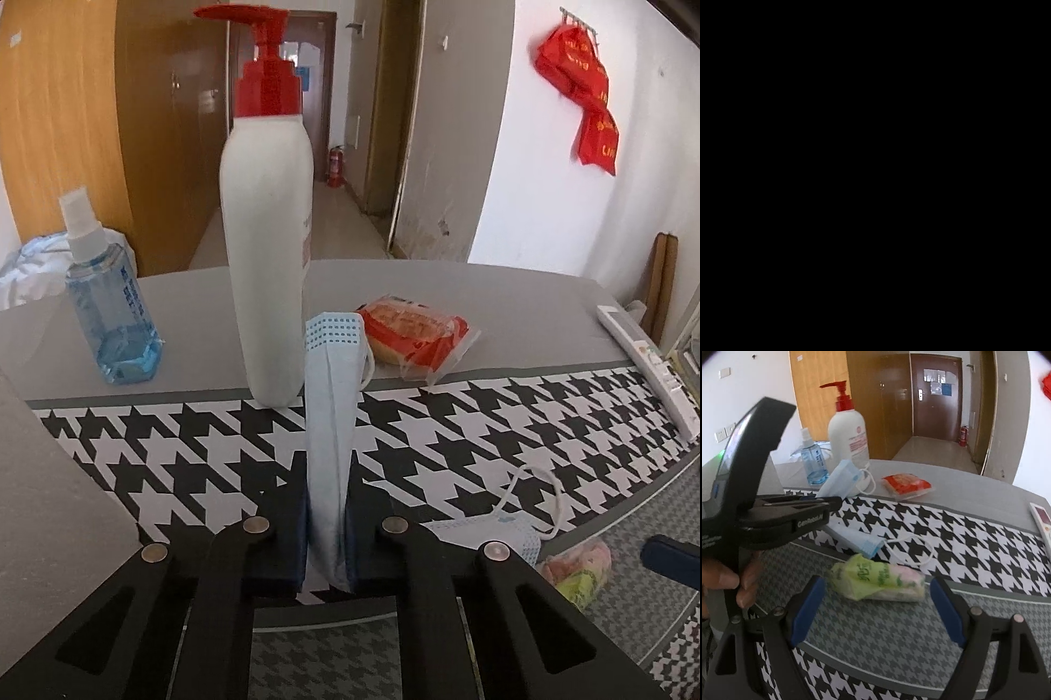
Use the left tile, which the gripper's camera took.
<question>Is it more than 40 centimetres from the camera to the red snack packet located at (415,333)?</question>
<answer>No</answer>
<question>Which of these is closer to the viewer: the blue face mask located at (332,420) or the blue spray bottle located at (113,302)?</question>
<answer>The blue face mask</answer>
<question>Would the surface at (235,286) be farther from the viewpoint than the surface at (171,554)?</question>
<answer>Yes</answer>
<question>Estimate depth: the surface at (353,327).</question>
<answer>11.1 centimetres</answer>
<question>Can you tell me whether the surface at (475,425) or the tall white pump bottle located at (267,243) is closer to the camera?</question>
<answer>The tall white pump bottle located at (267,243)</answer>
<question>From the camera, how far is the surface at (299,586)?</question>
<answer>6.1 centimetres</answer>
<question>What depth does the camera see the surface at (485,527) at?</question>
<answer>13.6 centimetres</answer>
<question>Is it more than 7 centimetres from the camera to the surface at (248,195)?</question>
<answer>Yes</answer>
